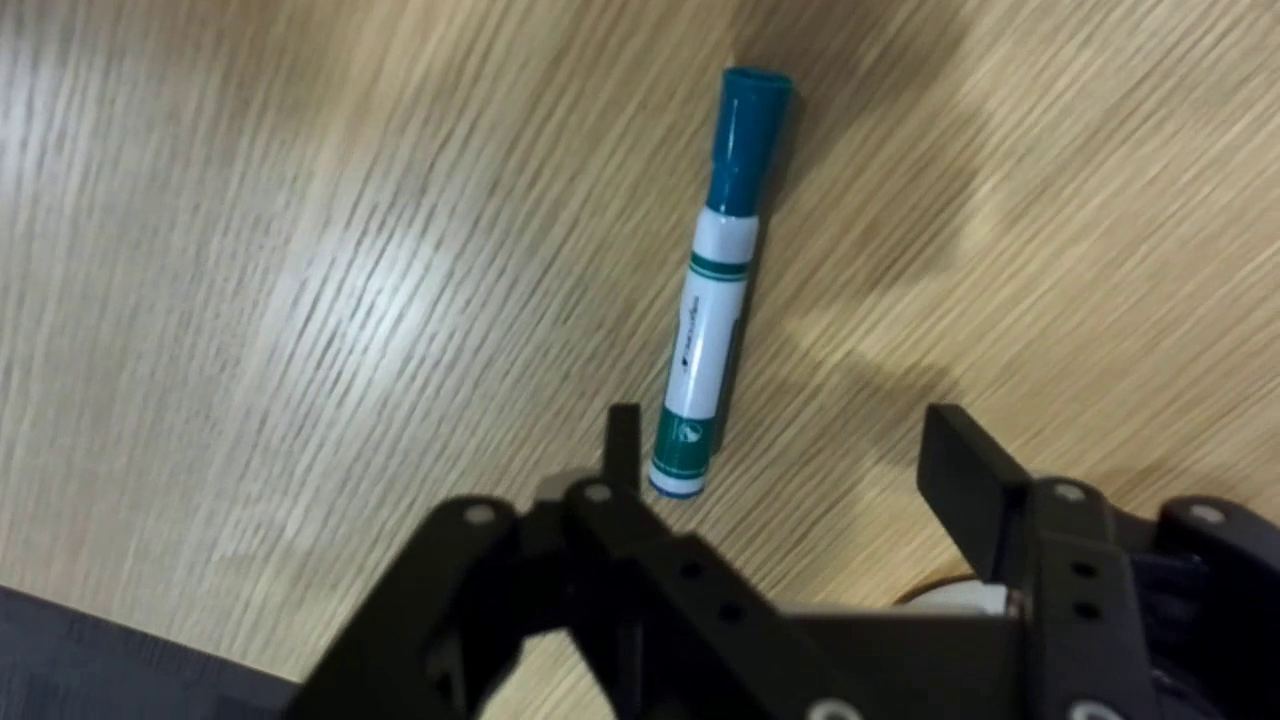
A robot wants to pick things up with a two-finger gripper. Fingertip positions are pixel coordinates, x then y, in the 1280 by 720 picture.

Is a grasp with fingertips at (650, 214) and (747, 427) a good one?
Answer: No

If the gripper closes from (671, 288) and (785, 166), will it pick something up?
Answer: No

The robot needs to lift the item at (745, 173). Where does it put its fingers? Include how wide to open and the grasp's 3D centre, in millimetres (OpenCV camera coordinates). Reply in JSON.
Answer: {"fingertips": [[643, 297], [775, 314]], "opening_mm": 40, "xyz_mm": [19, -17, 218]}

